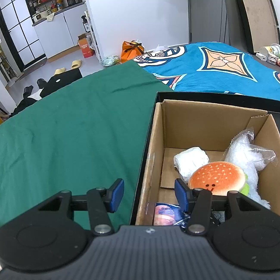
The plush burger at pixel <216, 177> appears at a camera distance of 0.124 m.
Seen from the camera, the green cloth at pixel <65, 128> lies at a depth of 0.343 m.
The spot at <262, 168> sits 0.147 m from the camera.
